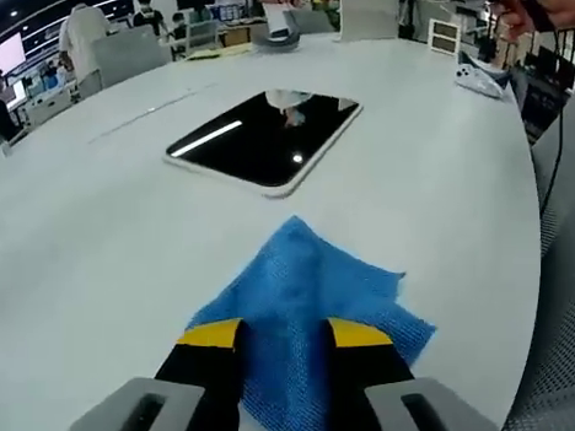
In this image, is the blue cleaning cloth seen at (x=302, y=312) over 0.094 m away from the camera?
Yes.
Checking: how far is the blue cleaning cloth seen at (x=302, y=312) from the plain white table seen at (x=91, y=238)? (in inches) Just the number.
7.6
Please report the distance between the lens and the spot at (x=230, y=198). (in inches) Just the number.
8.2
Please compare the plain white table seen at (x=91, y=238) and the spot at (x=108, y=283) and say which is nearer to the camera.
spot at (x=108, y=283)
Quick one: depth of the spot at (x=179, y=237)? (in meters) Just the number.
0.180
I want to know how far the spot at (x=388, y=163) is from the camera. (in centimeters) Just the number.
23.4
